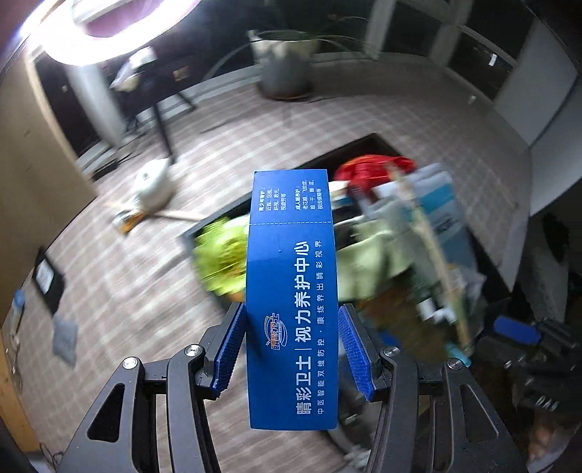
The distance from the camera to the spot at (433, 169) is 226 millimetres.
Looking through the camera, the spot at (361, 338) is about 85 millimetres away.
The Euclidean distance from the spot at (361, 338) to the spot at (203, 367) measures 65 millimetres.
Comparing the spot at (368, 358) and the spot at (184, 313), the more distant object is the spot at (184, 313).
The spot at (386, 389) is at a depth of 58 millimetres.
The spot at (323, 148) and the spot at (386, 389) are 381 millimetres apart.
